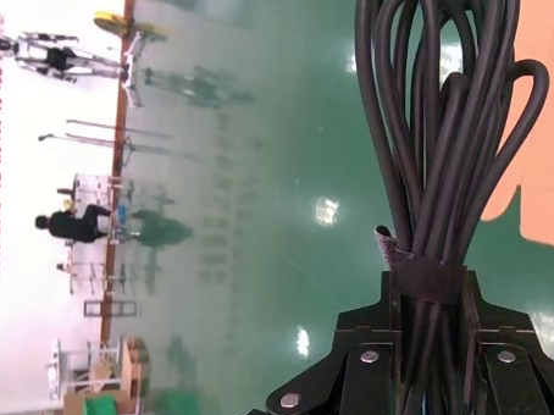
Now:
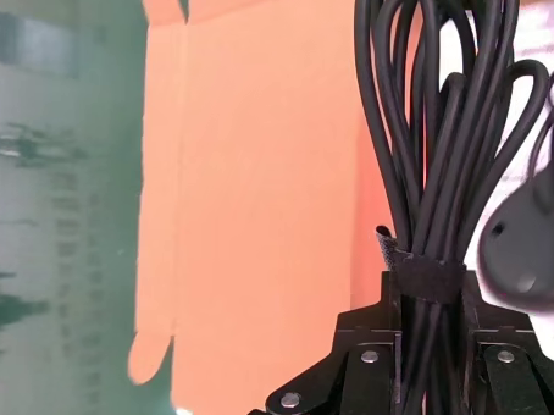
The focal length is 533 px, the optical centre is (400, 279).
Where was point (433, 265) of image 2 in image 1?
moved
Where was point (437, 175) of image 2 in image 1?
moved
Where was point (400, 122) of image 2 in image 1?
moved
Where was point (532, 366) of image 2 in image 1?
on the gripper
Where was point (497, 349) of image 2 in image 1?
on the gripper
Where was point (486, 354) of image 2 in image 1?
on the gripper
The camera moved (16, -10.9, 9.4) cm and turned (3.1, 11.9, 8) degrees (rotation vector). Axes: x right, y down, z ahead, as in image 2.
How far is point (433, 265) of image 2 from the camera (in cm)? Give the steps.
Match in image 1: it moved, so can't triangulate
Depth by eye ≈ 14.6 cm
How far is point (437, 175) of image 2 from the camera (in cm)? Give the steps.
Match in image 1: it moved, so can't triangulate
Depth by eye ≈ 14.1 cm
